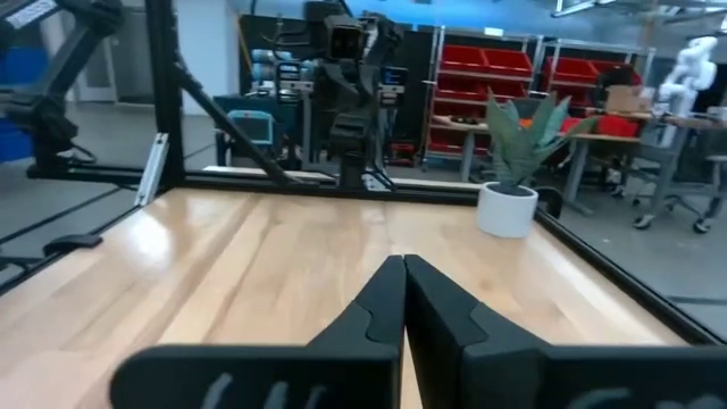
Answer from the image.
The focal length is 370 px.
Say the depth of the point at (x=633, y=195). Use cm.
371.7 centimetres
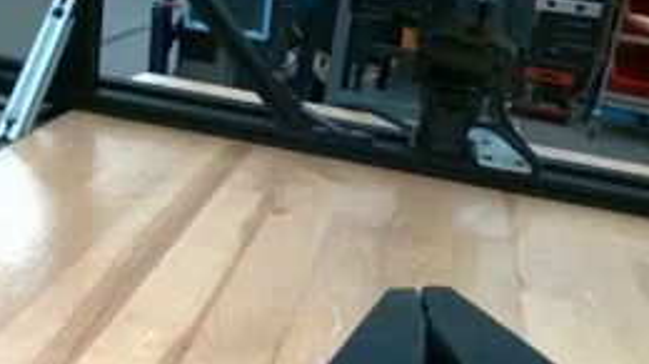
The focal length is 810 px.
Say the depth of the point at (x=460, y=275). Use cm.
55.3 centimetres
